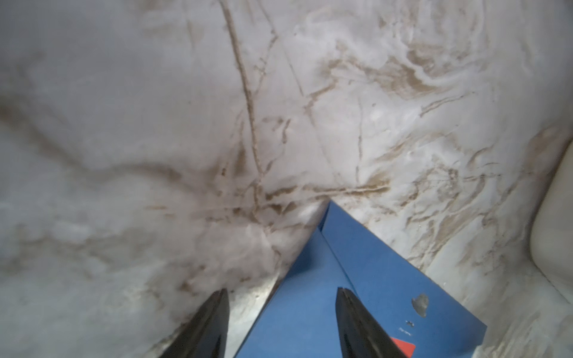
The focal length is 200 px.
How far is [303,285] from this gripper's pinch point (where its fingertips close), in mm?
19

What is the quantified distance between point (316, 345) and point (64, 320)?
0.391 feet

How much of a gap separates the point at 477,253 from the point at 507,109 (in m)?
0.110

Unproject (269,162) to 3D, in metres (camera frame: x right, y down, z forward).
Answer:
(-0.007, -0.010, 0.096)

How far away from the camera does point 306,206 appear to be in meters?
0.106

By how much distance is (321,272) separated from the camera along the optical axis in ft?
0.373

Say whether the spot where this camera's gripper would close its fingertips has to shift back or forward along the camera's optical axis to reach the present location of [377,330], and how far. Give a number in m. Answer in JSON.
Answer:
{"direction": "back", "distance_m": 0.028}

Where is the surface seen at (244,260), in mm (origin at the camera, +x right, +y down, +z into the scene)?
(-19, 35, 98)

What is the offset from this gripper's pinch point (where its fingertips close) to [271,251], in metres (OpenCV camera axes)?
(-0.006, -0.019, 0.007)

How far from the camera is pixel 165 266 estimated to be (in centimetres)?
8.6

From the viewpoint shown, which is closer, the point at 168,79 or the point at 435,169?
the point at 168,79

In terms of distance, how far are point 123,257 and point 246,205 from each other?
52mm

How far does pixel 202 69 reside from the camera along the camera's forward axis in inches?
3.20

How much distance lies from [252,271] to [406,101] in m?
0.127

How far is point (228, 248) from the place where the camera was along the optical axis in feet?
0.309

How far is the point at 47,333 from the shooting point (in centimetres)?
7.5

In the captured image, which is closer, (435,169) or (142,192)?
(142,192)

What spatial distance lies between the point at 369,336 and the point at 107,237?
100 millimetres

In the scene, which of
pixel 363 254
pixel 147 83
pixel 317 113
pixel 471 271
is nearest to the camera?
pixel 147 83

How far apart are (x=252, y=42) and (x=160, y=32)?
35 millimetres

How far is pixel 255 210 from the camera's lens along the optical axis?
0.316 feet

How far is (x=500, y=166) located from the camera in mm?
161

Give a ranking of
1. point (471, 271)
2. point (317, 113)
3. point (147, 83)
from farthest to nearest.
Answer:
point (471, 271)
point (317, 113)
point (147, 83)

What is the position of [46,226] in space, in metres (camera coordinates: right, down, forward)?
(-0.084, 0.014, 0.071)

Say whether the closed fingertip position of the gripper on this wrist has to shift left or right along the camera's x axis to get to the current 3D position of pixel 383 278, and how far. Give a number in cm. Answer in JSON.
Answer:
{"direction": "right", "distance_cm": 6.6}

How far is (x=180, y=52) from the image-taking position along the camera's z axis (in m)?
0.078
